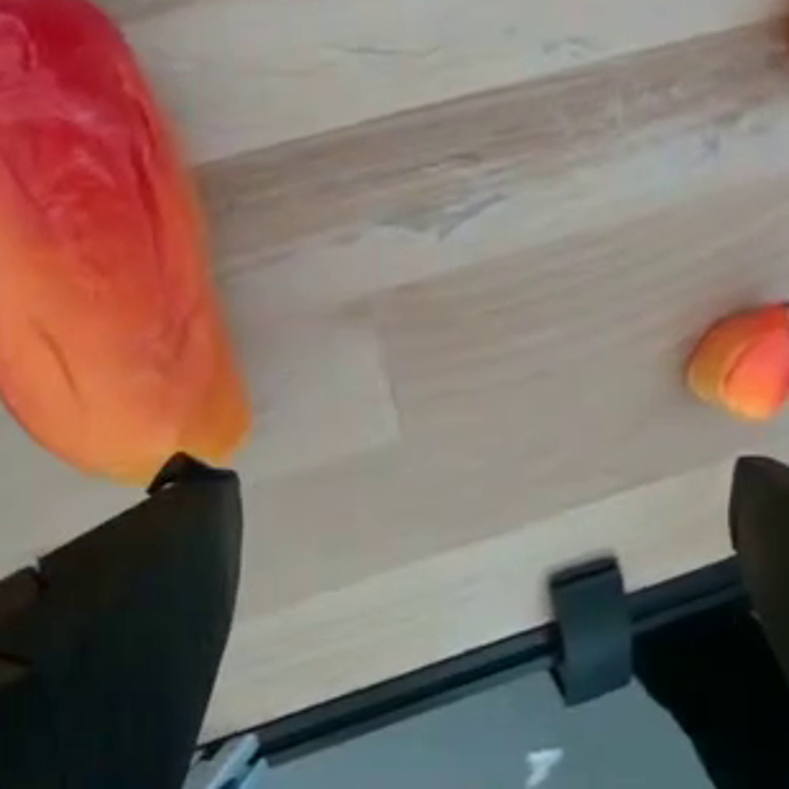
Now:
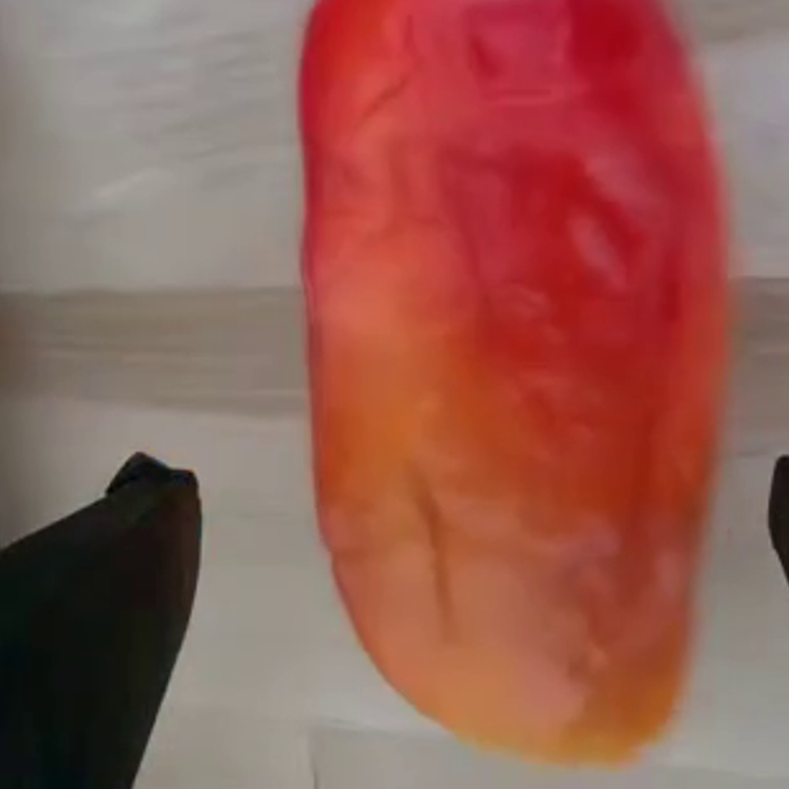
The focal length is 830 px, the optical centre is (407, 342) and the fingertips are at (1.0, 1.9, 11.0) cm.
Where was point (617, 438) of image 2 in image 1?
[140, 266]
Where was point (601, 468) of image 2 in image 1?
[138, 285]
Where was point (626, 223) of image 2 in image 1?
[105, 146]
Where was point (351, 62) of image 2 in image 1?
out of view
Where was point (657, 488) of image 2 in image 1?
[175, 287]
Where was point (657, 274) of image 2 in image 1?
[132, 172]
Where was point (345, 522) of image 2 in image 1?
out of view
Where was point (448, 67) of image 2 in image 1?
out of view
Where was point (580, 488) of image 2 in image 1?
[130, 300]
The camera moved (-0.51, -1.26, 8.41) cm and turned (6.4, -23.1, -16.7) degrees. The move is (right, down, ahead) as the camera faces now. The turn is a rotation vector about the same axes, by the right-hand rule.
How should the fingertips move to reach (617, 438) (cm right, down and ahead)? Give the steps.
In image 1: (140, 266)
Lens distortion: small
With the camera's turn undone = (140, 266) rotated by (-6.4, 23.1, 16.7) degrees = (498, 338)
Parallax in x = 498 - 617 = -119 px
Pixels from centre = 498 - 407 = 91 px
Depth = (focal length * move right - pixels from centre * move ahead) / parallax = (830 * (-0.51) - 91 * 8.41) / (-119) = (-423.3 - 765.31) / (-119) = -1188.61 / (-119) = 10.0 cm
Right of the camera = (x - centre x) * depth / focal length = (617 - 407) * 10.0 / 830 = 2.5 cm
Down from the camera = (y - centre y) * depth / focal length = (438 - 342) * 10.0 / 830 = 1.2 cm
From the fingertips = (right, down, depth) - fingertips = (2.5, 1.2, 10.0) - (1.0, 1.9, 11.0) = (1.5, -0.7, -1.0) cm
Between the fingers? maybe
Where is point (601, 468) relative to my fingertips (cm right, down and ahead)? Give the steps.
In image 1: (138, 285)
Lens distortion: small
With the camera's turn undone = (138, 285) rotated by (-6.4, 23.1, 16.7) degrees = (491, 354)
Parallax in y = 354 - 468 = -114 px
Pixels from centre = 354 - 342 = 12 px
Depth = (focal length * move down - pixels from centre * move ahead) / parallax = (830 * (-1.26) - 12 * 8.41) / (-114) = (-1045.8 - 100.92) / (-114) = -1146.72 / (-114) = 10.1 cm
Right of the camera = (x - centre x) * depth / focal length = (601 - 407) * 10.1 / 830 = 2.4 cm
Down from the camera = (y - centre y) * depth / focal length = (468 - 342) * 10.1 / 830 = 1.5 cm
From the fingertips = (right, down, depth) - fingertips = (2.4, 1.5, 10.1) - (1.0, 1.9, 11.0) = (1.4, -0.4, -0.9) cm
Between the fingers? yes
